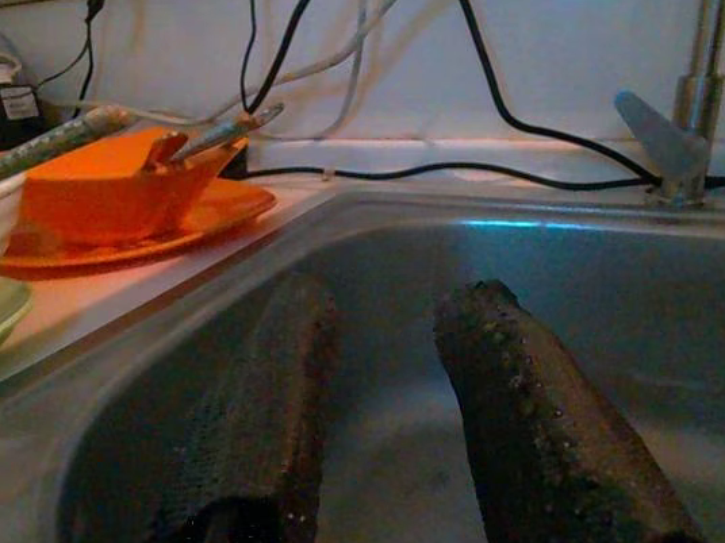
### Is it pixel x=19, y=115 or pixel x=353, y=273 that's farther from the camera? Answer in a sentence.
Comparing pixel x=19, y=115 with pixel x=353, y=273, the object at greater depth is pixel x=19, y=115.

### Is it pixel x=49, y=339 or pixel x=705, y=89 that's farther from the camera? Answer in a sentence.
Comparing pixel x=49, y=339 with pixel x=705, y=89, the object at greater depth is pixel x=705, y=89.

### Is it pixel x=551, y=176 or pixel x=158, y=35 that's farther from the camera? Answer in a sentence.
Comparing pixel x=551, y=176 with pixel x=158, y=35, the object at greater depth is pixel x=158, y=35.

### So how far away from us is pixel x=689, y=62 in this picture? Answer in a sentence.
From the lens, pixel x=689, y=62 is about 15.5 inches away.

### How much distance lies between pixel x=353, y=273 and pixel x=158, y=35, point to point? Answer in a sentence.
The distance separating pixel x=353, y=273 and pixel x=158, y=35 is roughly 14.6 inches.

